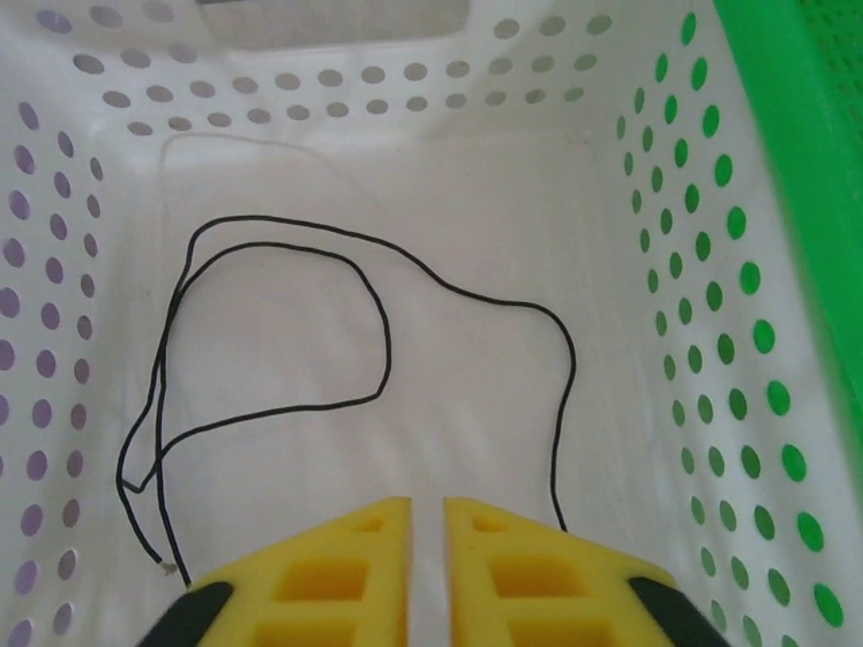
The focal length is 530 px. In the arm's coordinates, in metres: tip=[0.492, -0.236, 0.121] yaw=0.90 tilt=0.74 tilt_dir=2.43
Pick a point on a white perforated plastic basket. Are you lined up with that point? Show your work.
White perforated plastic basket: pixel (558, 151)
Going straight down, the gripper lands at: (418, 503)
Gap right in the picture ~ 0.056 m
Gap up in the picture ~ 0.132 m
Picture right, in the arm's axes = (cos(yaw), sin(yaw)) = (cos(0.90), sin(0.90)) = (0.622, 0.783)
Picture up, in the arm's axes = (-sin(yaw), cos(yaw)) = (-0.783, 0.622)
Move = gap right * picture right + gap up * picture up = 0.056 * (0.622, 0.783) + 0.132 * (-0.783, 0.622) = (-0.069, 0.126) m
Goal = tip + move = (0.492, -0.236) + (-0.069, 0.126) = (0.423, -0.110) m
Distance to move = sqrt((-0.069)**2 + 0.126**2) = 0.144 m
Lined up (within 0.02 m)? 0.144 >= 0.02, so no
